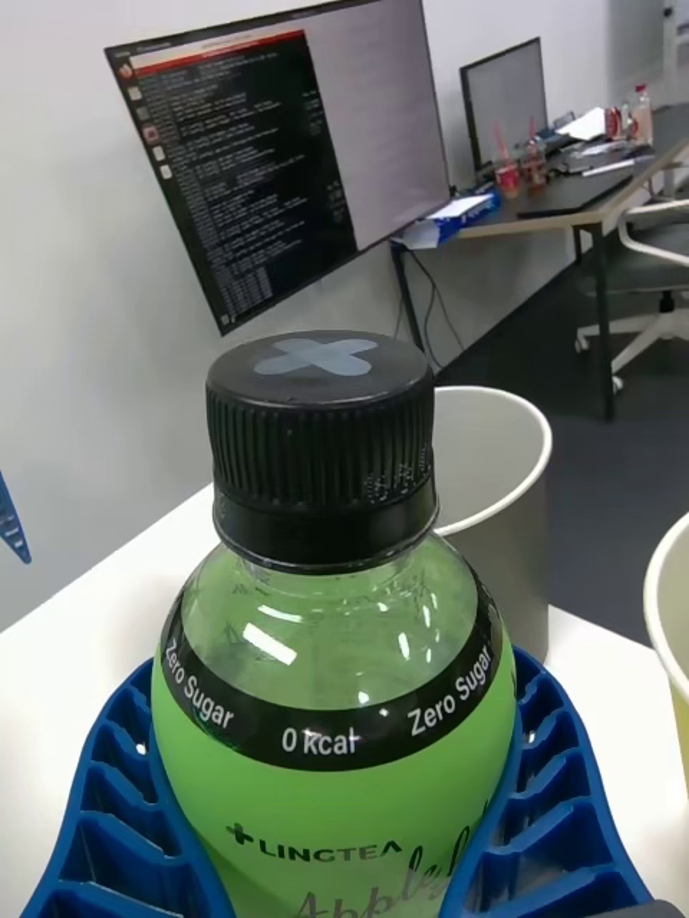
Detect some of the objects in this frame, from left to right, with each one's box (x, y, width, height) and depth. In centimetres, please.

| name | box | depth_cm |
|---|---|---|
| large computer monitor | [106, 0, 343, 334] | 152.3 |
| wooden desk | [392, 103, 297, 317] | 189.9 |
| white paper sheet | [426, 195, 65, 24] | 202.7 |
| white paper cup | [433, 387, 120, 274] | 51.9 |
| large computer monitor | [459, 37, 89, 135] | 231.2 |
| plastic drink cup | [495, 159, 26, 40] | 207.7 |
| plastic drink cup | [521, 141, 26, 53] | 204.4 |
| white paper sheet | [557, 108, 47, 33] | 264.6 |
| white office chair | [576, 199, 113, 193] | 191.4 |
| clear plastic bottle | [633, 85, 20, 61] | 215.3 |

